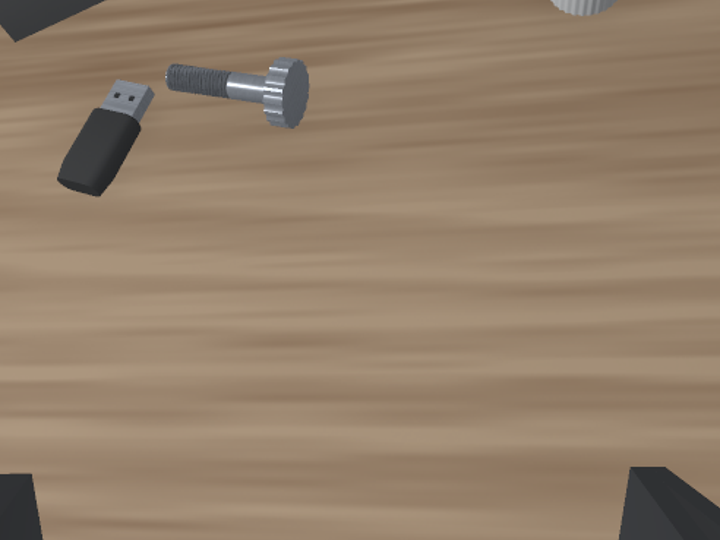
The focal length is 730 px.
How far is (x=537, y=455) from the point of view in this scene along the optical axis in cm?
16.2

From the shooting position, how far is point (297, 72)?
0.656 ft

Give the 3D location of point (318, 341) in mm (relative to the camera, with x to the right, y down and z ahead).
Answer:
(-10, 18, 181)

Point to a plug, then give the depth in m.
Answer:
[106, 139], 0.209 m

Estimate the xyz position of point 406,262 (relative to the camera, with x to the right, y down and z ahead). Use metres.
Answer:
(0.012, -0.002, 0.186)

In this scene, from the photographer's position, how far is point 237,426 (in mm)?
176

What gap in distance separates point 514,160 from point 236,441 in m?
0.100

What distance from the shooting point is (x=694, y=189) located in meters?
0.181

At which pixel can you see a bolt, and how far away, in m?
[271, 90], 0.194 m

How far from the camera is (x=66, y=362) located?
19.1cm

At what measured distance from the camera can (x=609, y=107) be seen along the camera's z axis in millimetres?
195

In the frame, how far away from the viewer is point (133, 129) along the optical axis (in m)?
0.213

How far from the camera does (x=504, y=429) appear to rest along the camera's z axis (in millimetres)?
165
